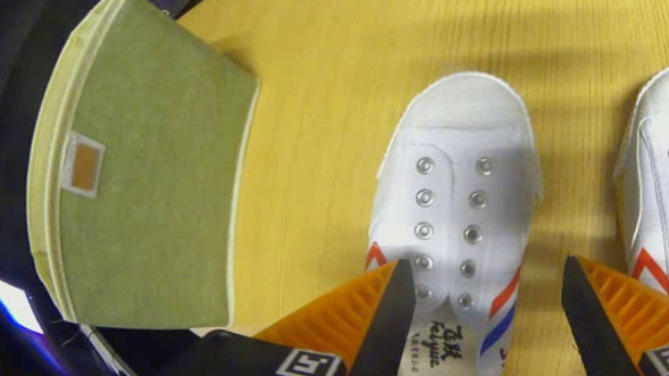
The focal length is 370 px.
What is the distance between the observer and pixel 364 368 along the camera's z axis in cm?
9.2

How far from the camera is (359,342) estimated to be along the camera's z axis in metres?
0.101

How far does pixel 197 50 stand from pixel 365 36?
0.146 m

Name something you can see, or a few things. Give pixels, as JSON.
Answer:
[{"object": "green storage box", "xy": [143, 185]}]

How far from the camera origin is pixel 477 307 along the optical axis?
0.147m

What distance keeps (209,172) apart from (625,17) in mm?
347

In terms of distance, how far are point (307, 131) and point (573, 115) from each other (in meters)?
0.203

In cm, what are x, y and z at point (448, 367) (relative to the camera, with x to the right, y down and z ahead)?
(4.0, 9.5, 14.7)

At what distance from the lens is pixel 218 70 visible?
0.307 metres

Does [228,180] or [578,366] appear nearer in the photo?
[578,366]

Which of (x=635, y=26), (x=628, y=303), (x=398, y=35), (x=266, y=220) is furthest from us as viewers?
(x=266, y=220)

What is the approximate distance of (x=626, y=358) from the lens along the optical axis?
0.064m

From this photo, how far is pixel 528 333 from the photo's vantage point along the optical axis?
0.181 meters

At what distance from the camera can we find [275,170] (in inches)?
12.52

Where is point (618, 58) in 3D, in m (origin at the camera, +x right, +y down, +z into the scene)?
(0.165, -0.087, 0.161)

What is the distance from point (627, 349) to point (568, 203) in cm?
12.9

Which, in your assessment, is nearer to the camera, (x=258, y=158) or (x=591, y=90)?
(x=591, y=90)

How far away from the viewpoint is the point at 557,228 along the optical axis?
177 mm
